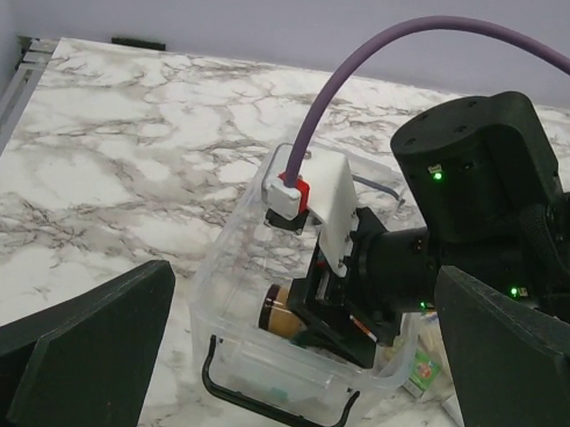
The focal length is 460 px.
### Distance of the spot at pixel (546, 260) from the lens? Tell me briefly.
21.5cm from the camera.

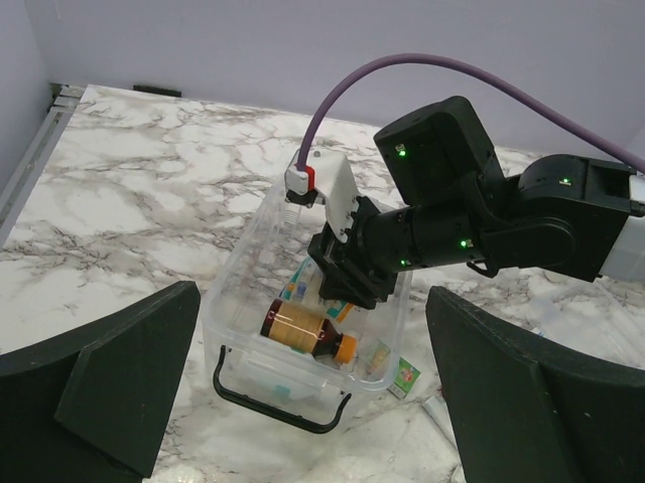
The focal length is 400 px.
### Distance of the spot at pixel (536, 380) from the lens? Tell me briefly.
7.2cm from the camera.

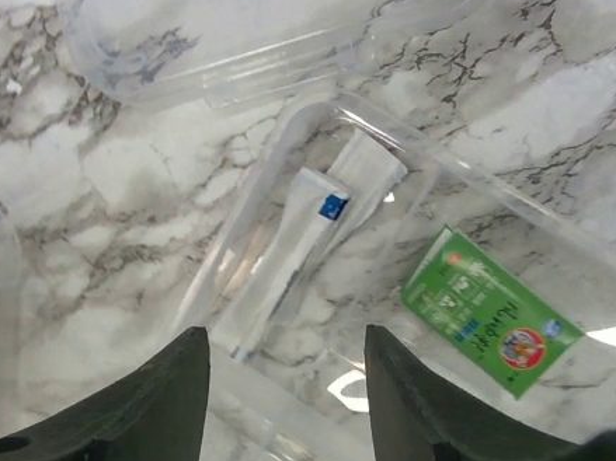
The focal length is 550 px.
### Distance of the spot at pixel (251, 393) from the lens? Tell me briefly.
24.1cm from the camera.

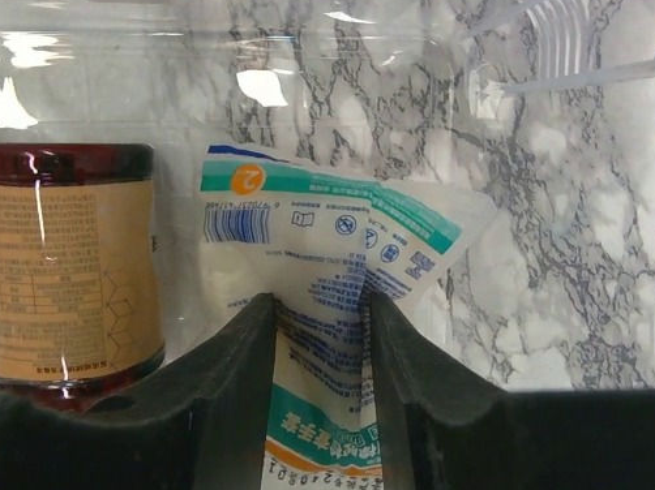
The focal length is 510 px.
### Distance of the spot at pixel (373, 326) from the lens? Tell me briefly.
12.2cm from the camera.

